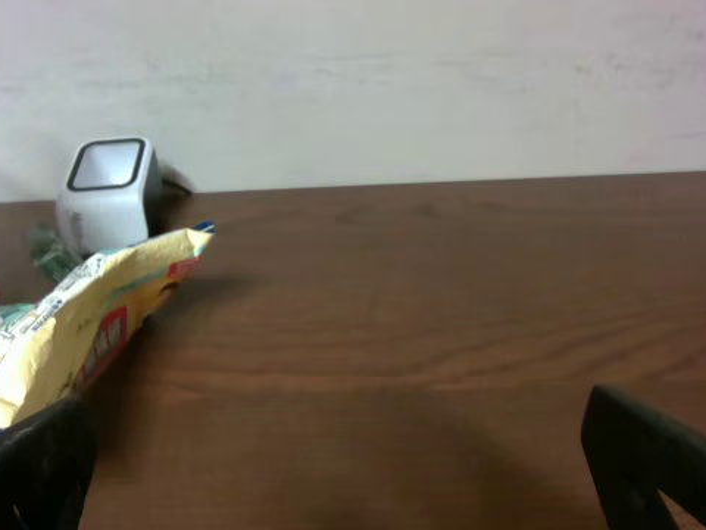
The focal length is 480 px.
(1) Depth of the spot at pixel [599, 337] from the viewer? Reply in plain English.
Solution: Maybe 0.358 metres.
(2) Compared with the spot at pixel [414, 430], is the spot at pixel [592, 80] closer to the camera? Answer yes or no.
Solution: No
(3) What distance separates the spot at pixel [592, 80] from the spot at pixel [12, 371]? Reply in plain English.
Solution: Around 0.621 metres.
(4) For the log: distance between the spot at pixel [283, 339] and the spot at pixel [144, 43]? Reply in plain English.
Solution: It comes to 0.386 metres.
